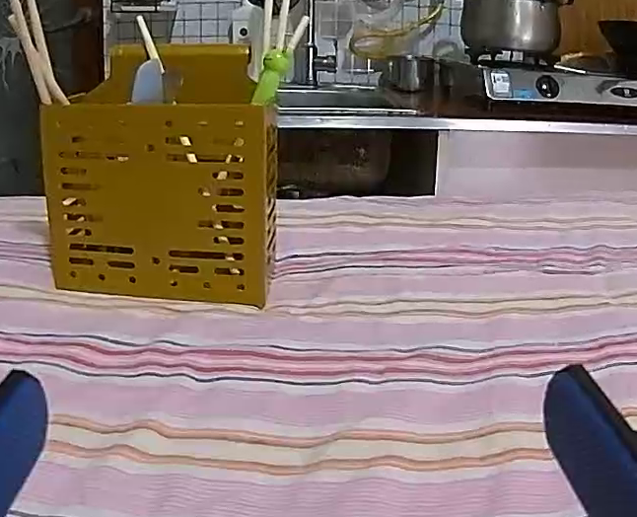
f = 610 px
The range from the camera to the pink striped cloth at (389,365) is 0.322 m.
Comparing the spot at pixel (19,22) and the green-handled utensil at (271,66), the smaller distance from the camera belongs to the spot at pixel (19,22).
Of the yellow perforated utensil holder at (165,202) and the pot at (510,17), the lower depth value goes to the yellow perforated utensil holder.
